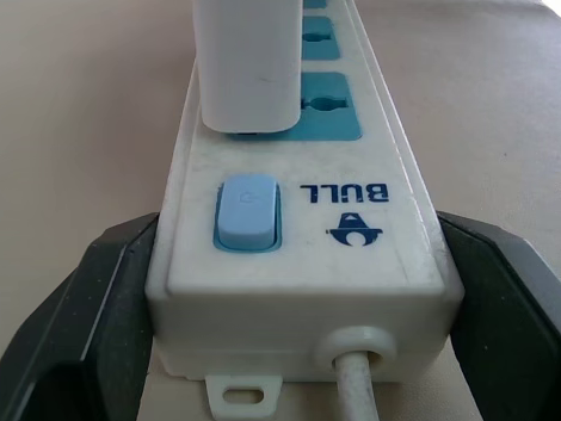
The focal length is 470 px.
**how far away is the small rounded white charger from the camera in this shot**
8.7 cm

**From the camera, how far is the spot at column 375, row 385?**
10.5 cm

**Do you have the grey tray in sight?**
no

